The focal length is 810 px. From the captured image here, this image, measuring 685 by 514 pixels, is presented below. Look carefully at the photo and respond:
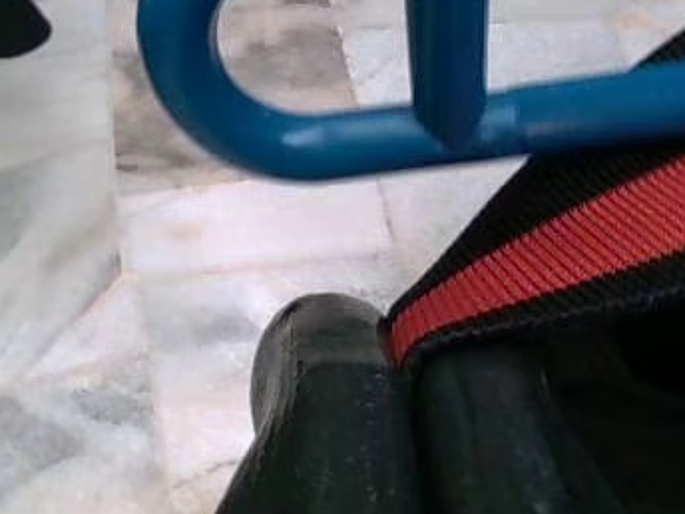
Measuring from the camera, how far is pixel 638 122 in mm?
77

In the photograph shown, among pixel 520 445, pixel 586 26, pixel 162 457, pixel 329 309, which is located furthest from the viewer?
pixel 586 26

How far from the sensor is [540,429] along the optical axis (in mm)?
65

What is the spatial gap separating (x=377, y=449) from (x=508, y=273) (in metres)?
0.024

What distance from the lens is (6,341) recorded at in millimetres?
883

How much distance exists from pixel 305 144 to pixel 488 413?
32 millimetres

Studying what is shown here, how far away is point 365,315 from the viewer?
0.275ft

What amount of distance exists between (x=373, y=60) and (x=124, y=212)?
14.12 inches

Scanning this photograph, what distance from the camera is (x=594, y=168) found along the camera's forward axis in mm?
80

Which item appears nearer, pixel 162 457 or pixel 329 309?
pixel 329 309

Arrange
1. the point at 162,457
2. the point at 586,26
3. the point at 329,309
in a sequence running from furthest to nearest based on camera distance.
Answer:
the point at 586,26 → the point at 162,457 → the point at 329,309

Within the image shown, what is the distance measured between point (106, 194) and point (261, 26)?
30.9 centimetres

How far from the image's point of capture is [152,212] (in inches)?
37.09

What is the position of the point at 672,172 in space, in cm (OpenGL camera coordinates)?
(3.2, 0.8, -7.9)

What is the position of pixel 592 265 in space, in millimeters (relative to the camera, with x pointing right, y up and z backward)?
(24, -1, -76)

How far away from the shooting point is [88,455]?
0.805 meters

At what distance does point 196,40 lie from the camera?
0.243ft

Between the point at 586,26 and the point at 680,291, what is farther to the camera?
the point at 586,26

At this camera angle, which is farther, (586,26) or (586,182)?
(586,26)

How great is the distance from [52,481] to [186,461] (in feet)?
0.454

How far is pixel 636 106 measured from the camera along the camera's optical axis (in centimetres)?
7.7

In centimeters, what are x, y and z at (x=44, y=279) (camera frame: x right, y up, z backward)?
(-34.0, -2.7, -91.6)
